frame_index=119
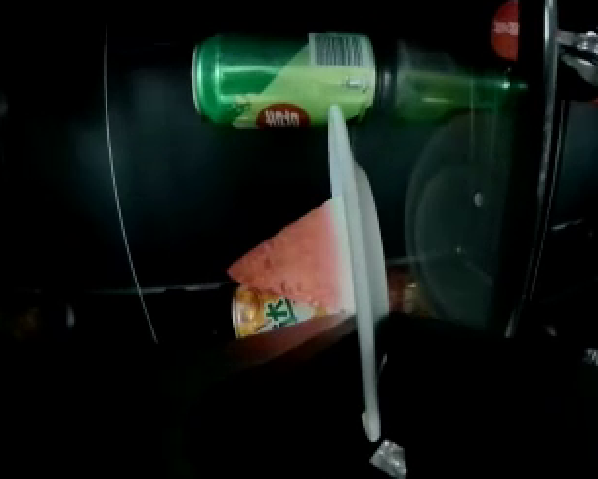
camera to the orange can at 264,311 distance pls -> Roughly 0.255 m
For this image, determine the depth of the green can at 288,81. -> Roughly 0.159 m
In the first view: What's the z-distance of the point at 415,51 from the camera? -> Roughly 0.153 m
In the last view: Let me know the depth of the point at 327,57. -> Roughly 0.154 m
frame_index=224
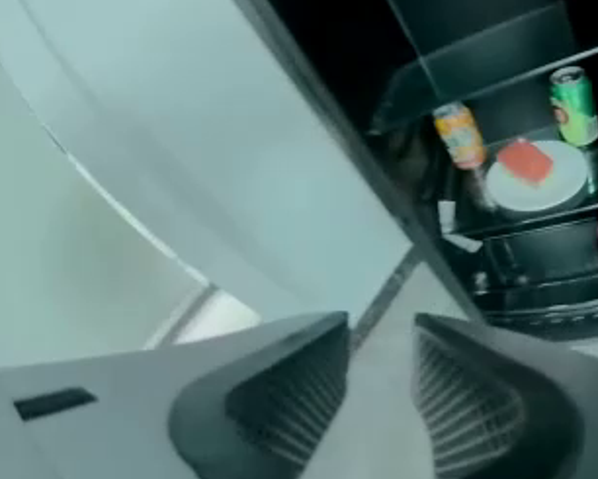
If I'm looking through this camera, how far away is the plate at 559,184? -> Roughly 0.292 m
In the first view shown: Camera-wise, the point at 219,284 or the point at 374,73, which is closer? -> The point at 374,73
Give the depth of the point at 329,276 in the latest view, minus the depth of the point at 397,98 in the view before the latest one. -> 0.659 m
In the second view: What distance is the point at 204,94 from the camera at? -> Roughly 0.587 m
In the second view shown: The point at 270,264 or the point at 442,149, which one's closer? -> The point at 442,149
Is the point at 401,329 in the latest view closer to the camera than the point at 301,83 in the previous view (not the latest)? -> No
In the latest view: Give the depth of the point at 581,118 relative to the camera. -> Roughly 0.264 m
